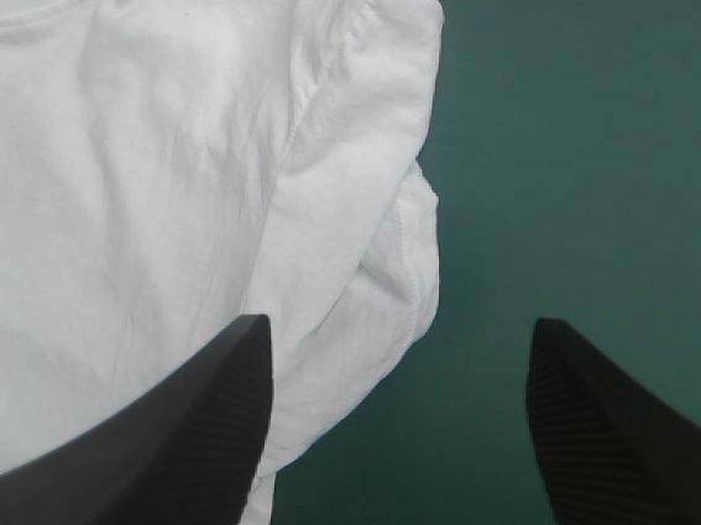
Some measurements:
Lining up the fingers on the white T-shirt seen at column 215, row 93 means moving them 79 mm to the left and 23 mm up.
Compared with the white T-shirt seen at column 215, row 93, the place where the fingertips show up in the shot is lower.
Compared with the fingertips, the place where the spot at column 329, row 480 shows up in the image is lower.
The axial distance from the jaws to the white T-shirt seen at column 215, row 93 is 160 mm.
